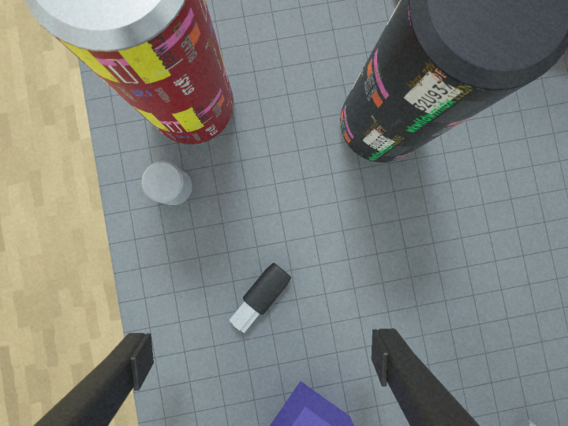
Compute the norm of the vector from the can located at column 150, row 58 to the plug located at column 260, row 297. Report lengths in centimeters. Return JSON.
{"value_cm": 14.8}
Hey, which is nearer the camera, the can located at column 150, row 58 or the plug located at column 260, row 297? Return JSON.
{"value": "can"}
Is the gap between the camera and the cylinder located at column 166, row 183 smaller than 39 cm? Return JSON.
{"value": true}
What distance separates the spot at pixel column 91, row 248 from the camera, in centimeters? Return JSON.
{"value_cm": 87.3}
